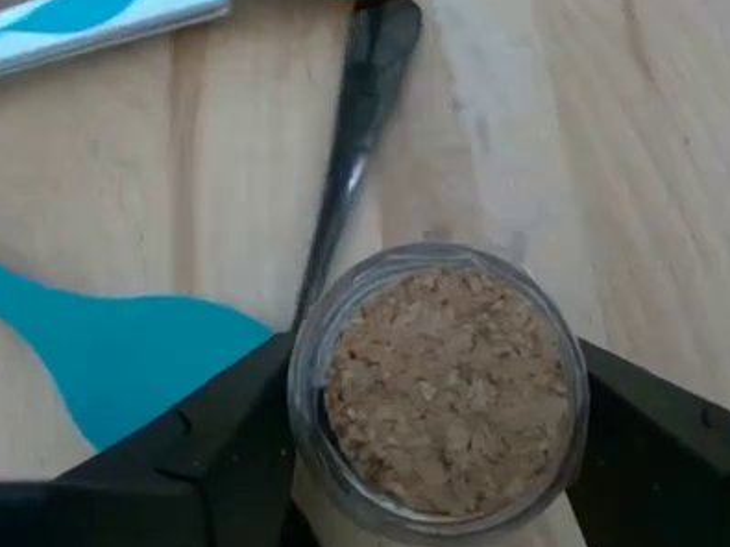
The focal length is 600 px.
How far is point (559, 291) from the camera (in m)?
0.132
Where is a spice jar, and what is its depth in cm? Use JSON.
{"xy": [437, 376], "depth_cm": 7.3}
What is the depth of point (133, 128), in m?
0.140
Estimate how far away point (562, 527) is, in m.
0.118
